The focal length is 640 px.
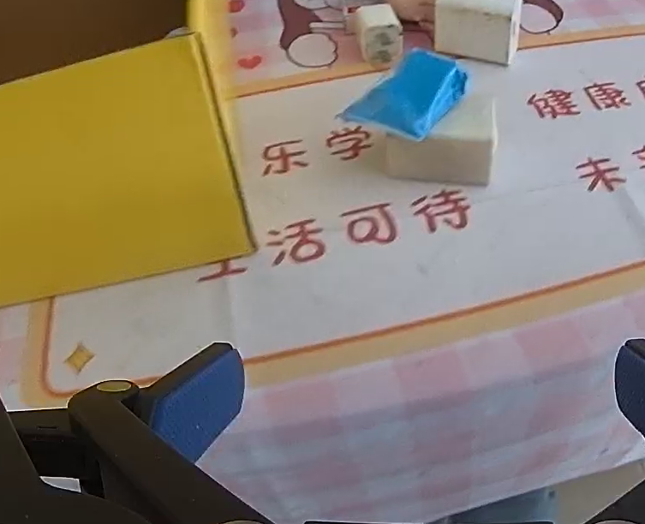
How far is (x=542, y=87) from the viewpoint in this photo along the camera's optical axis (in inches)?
14.41

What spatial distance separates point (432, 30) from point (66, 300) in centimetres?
28.6

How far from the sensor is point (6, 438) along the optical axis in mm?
83

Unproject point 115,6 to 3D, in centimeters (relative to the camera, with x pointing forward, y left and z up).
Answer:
(40.3, 15.0, 17.1)

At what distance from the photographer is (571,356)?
0.25m

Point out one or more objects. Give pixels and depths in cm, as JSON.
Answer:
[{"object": "small white plug adapter", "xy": [374, 33], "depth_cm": 38.6}, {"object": "bench", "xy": [516, 376], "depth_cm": 24.8}, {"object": "larger white charger cube", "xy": [479, 22], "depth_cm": 36.7}, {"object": "crumpled blue plastic packet", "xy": [410, 95], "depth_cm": 30.3}, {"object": "open yellow cardboard box", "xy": [27, 153], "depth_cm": 23.5}, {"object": "cream rectangular block", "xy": [443, 145], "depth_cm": 30.3}]

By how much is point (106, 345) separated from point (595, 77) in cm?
32.5

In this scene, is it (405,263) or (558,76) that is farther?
(558,76)

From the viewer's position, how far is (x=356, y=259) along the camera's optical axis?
0.974 ft

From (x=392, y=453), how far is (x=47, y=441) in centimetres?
19.8

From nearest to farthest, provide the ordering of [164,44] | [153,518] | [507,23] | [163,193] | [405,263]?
[153,518] < [164,44] < [163,193] < [405,263] < [507,23]

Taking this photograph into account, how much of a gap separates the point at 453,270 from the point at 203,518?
0.756 ft

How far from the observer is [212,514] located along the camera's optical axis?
69 millimetres

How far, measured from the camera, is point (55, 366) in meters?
0.28

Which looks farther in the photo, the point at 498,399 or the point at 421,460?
the point at 421,460

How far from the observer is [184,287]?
298mm

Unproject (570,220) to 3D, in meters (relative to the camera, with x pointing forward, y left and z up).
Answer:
(0.295, -0.121, 0.019)

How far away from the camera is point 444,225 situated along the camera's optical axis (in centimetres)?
30.3
